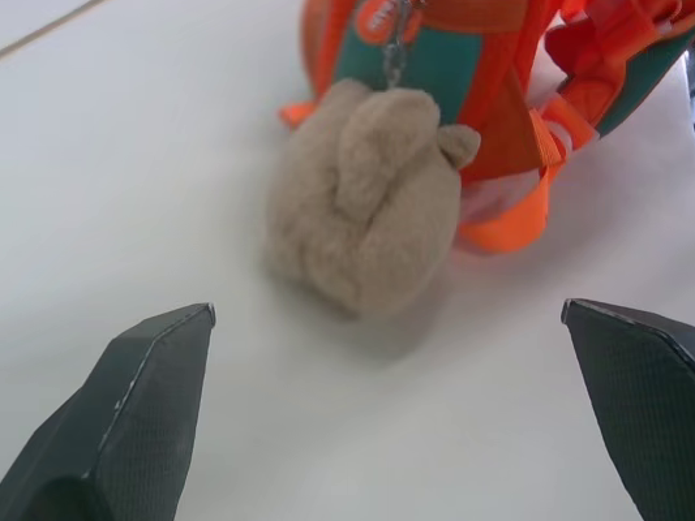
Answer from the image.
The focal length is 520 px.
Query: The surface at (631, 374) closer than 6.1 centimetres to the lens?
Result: no
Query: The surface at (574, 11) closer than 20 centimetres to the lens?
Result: no
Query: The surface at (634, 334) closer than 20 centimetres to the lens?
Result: yes
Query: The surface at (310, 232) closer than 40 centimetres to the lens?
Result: yes
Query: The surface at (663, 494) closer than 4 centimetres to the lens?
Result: no
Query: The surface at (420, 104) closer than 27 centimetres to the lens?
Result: yes
